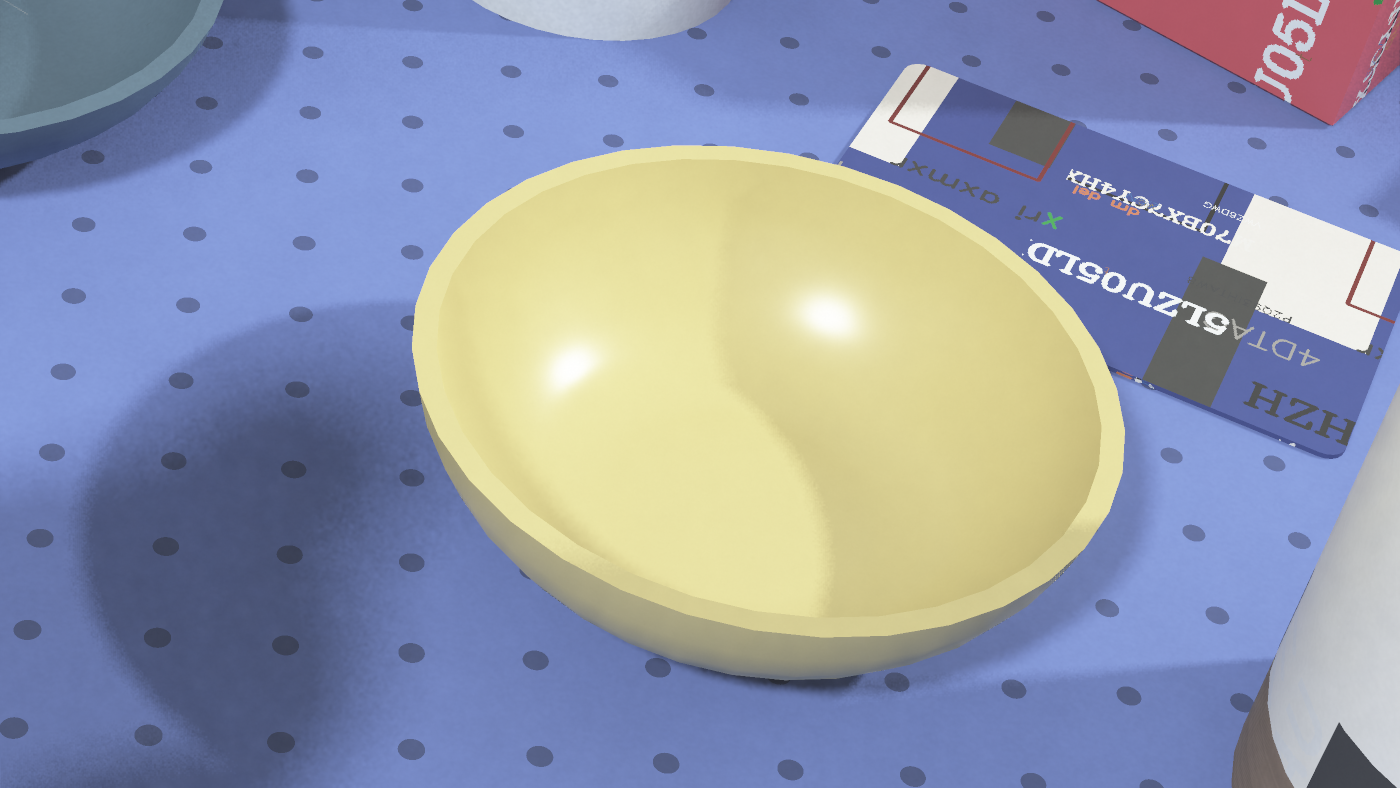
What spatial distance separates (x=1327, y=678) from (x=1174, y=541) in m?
0.06

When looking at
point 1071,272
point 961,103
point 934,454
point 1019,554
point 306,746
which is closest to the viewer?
point 306,746

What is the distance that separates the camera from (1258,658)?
36.1 centimetres

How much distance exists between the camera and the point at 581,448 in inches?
14.25

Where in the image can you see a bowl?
(763, 409)

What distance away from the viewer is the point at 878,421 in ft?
1.23

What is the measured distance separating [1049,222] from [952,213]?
5.2 cm

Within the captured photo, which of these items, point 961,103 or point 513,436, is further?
point 961,103

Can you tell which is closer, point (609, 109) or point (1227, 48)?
point (609, 109)

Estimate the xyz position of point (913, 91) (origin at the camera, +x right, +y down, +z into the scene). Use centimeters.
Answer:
(3.4, -4.8, 44.1)

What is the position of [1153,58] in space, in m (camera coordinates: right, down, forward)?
(0.075, -0.056, 0.461)

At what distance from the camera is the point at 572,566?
0.31 meters

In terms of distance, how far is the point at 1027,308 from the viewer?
14.37 inches

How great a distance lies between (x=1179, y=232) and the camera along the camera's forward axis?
425 millimetres

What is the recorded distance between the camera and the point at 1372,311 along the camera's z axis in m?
0.42

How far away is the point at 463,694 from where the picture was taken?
333 millimetres

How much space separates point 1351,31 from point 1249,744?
0.15 metres
